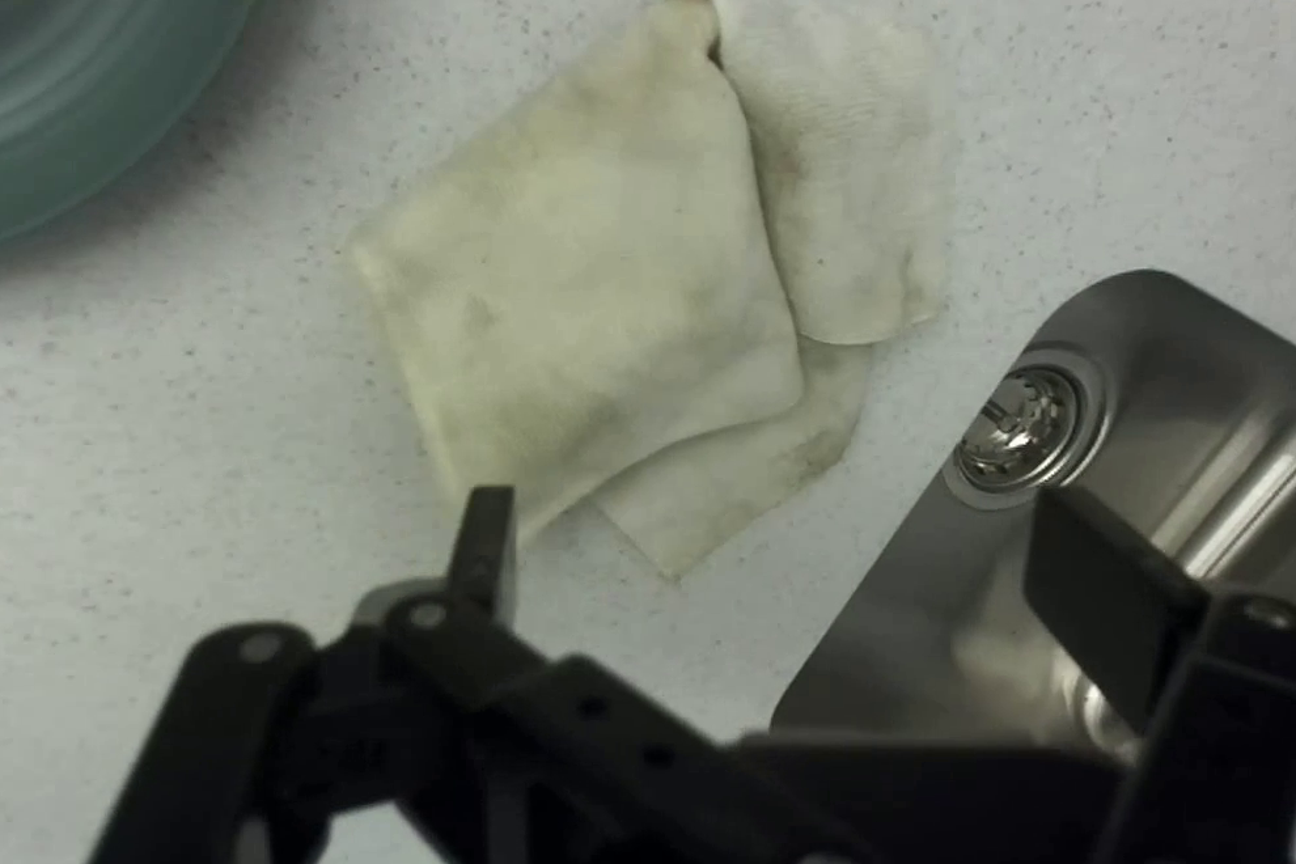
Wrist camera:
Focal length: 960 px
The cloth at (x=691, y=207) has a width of 7 inches.
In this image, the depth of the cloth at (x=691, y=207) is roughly 11 inches.
